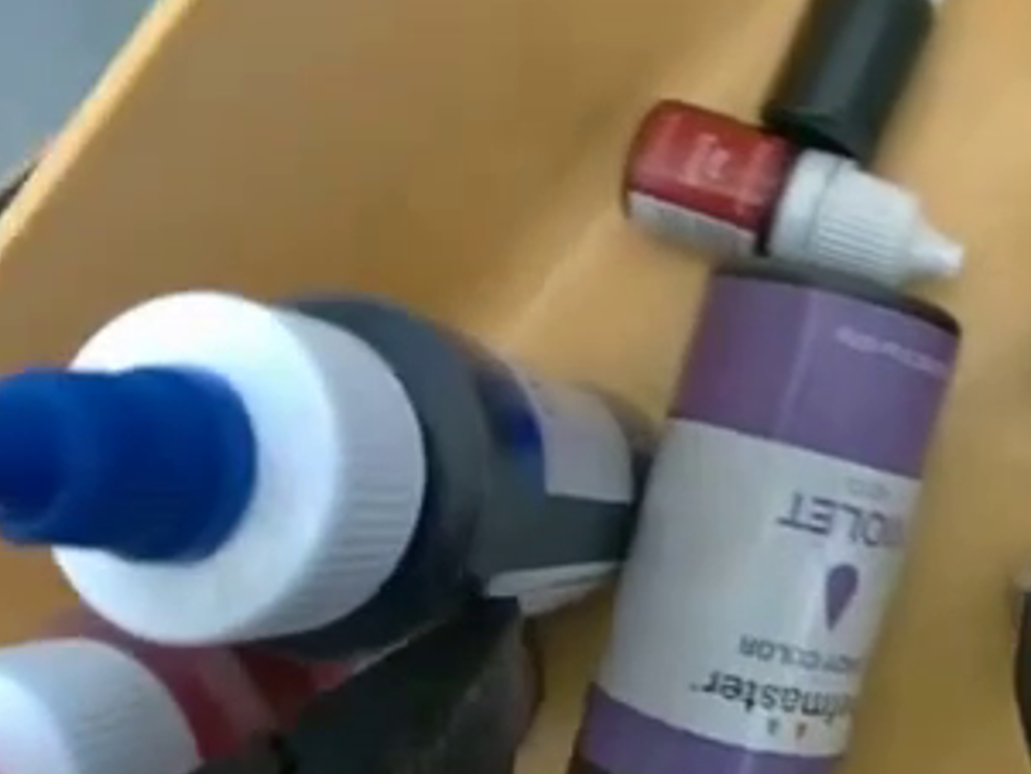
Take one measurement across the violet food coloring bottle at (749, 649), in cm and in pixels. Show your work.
Real size ~ 3.2 cm
Endpoints: (619, 613), (860, 681)
Apparent size = sqrt((860 - 619)**2 + (681 - 613)**2) = 250 px
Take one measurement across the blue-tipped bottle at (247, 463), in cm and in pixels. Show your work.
Real size ~ 2.5 cm
Endpoints: (243, 637), (252, 301)
Apparent size = sqrt((252 - 243)**2 + (637 - 301)**2) = 336 px
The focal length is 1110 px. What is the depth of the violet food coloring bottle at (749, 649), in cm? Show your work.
Distance = focal length * real size / apparent size = 1110 * 3.2 / 250 = 14.2 cm
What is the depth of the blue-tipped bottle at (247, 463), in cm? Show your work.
Distance = focal length * real size / apparent size = 1110 * 2.5 / 336 = 8.3 cm
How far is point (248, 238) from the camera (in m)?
0.136
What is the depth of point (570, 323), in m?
0.179
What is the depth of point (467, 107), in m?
0.153
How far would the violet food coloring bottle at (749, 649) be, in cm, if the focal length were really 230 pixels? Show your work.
Distance = focal length * real size / apparent size = 230 * 3.2 / 250 = 2.9 cm
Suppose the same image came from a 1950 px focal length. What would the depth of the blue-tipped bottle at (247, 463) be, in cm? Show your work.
Distance = focal length * real size / apparent size = 1950 * 2.5 / 336 = 14.5 cm
